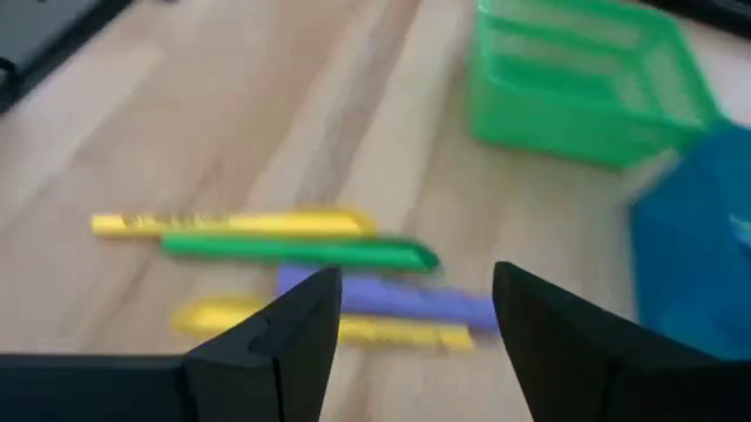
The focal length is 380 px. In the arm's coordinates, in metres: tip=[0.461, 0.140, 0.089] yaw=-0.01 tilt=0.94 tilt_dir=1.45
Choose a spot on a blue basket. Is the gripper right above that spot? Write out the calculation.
Blue basket: at (692, 251)
Spot straight below the gripper: (372, 345)
Offset right in the picture ≈ 0.156 m
Offset up in the picture ≈ 0.043 m
Picture right, in the arm's axes = (cos(yaw), sin(yaw)) = (cos(-0.01), sin(-0.01)) = (1.000, -0.010)
Picture up, in the arm's axes = (-sin(yaw), cos(yaw)) = (0.010, 1.000)
Move = offset right × picture right + offset up × picture up = 0.156 × (1.000, -0.010) + 0.043 × (0.010, 1.000) = (0.156, 0.041) m
New position = tip + move = (0.461, 0.140) + (0.156, 0.041) = (0.617, 0.181) m
Distance to move = √(0.156² + 0.041²) = 0.161 m
Lined up (within 0.02 m)? 0.161 ≥ 0.02, so no
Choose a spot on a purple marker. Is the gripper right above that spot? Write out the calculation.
Purple marker: at (373, 297)
Spot straight below the gripper: (372, 345)
Offset right in the picture ≈ -0.001 m
Offset up in the picture ≈ 0.020 m
Picture right, in the arm's axes = (cos(yaw), sin(yaw)) = (cos(-0.01), sin(-0.01)) = (1.000, -0.010)
Picture up, in the arm's axes = (-sin(yaw), cos(yaw)) = (0.010, 1.000)
Move = offset right × picture right + offset up × picture up = -0.001 × (1.000, -0.010) + 0.020 × (0.010, 1.000) = (-0.001, 0.020) m
New position = tip + move = (0.461, 0.140) + (-0.001, 0.020) = (0.460, 0.160) m
Distance to move = √((-0.001)² + 0.020²) = 0.02002 m
Lined up (within 0.02 m)? 0.02002 ≥ 0.02, so no
